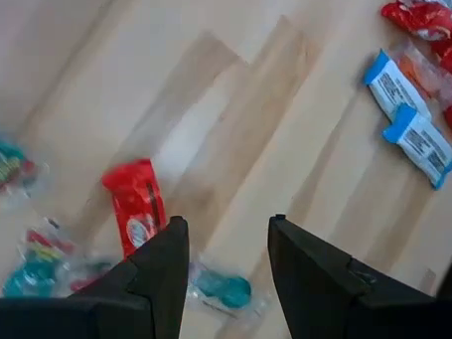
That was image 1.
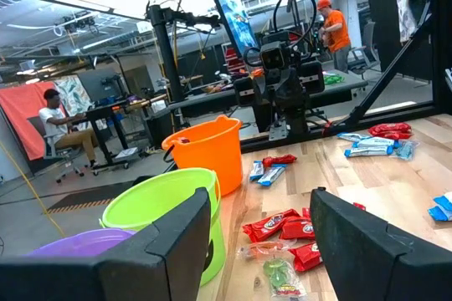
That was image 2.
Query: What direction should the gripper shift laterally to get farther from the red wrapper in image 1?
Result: right
